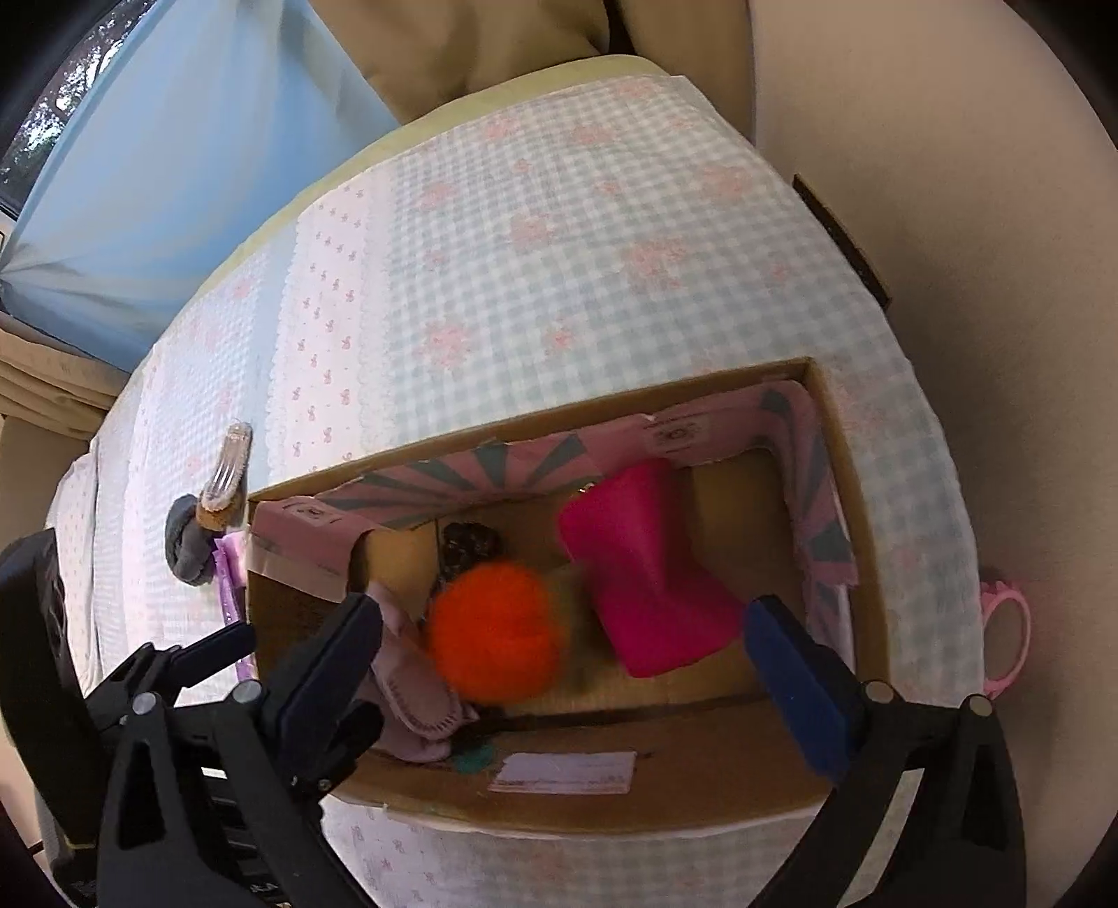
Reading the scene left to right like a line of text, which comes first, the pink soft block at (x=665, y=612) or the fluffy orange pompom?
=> the fluffy orange pompom
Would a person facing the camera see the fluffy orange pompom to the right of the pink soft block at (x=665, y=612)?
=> yes
